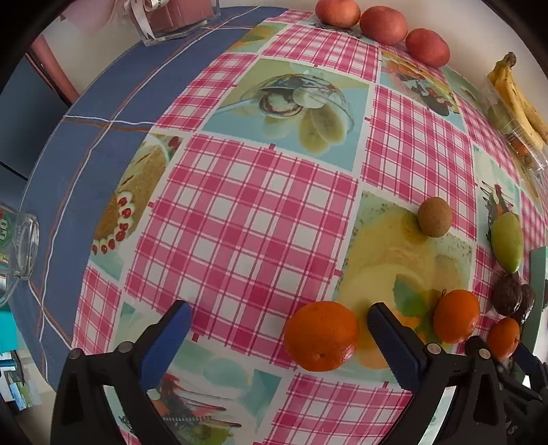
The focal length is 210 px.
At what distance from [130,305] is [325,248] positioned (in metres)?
0.130

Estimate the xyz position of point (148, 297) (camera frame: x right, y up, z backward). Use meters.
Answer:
(-0.081, -0.035, -0.111)

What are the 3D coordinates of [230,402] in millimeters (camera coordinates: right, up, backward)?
(-28, -98, -97)

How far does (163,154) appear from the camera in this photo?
132 millimetres

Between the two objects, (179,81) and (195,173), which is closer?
(195,173)

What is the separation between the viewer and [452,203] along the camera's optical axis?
12.5 cm

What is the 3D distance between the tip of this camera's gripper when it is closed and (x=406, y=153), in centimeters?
14.5

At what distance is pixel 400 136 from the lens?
0.444 ft

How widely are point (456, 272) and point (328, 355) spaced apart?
120 millimetres

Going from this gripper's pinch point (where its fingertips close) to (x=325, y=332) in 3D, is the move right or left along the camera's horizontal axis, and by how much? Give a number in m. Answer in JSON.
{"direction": "right", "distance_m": 0.020}

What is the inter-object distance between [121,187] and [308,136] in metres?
0.147

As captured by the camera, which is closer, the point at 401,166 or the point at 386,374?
the point at 386,374

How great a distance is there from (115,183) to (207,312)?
0.126 meters

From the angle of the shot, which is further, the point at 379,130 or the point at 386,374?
the point at 379,130

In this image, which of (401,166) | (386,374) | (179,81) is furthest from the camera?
(179,81)

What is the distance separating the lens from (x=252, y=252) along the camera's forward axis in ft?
0.384

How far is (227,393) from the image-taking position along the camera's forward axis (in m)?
0.099

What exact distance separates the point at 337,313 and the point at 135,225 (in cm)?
13.6

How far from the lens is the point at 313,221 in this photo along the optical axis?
0.121 meters

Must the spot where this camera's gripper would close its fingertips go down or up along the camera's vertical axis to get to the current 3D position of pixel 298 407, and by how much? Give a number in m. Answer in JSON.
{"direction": "down", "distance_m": 0.066}

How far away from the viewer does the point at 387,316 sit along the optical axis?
8.8 cm

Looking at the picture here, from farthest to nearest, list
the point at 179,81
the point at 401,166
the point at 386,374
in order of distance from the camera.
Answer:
the point at 179,81, the point at 401,166, the point at 386,374

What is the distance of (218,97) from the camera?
0.471ft

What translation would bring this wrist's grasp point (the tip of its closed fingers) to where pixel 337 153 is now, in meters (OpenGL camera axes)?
(0.041, 0.094, 0.000)

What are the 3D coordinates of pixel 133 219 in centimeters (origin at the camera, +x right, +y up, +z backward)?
(-10.0, 1.4, -12.1)

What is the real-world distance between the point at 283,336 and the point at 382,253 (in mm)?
76

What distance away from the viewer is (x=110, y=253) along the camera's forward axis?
11.6 centimetres
